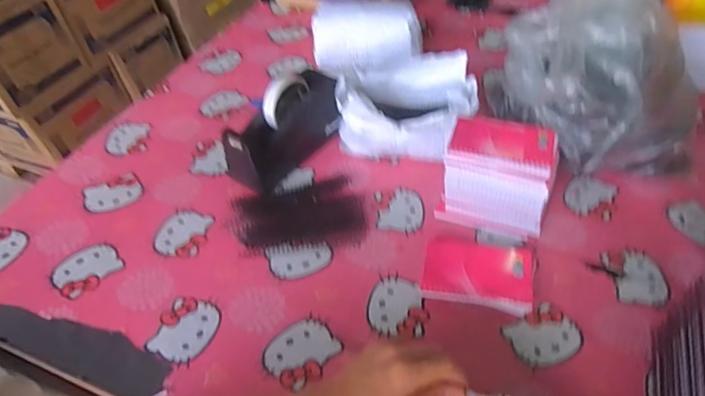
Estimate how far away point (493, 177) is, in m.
0.591
